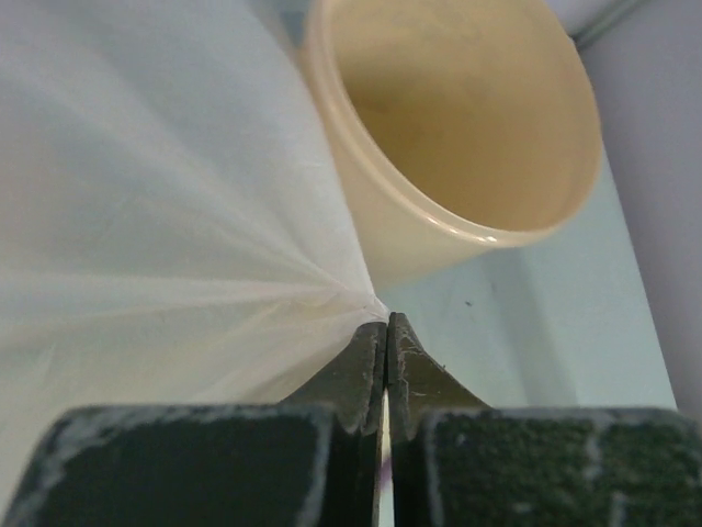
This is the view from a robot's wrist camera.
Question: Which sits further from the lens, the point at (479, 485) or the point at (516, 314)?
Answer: point at (516, 314)

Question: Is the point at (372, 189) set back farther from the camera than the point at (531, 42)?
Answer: No

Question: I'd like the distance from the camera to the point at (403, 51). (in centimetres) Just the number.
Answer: 43.2

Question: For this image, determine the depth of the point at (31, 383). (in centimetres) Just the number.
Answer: 37.9

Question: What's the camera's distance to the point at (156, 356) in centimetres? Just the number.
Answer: 39.7

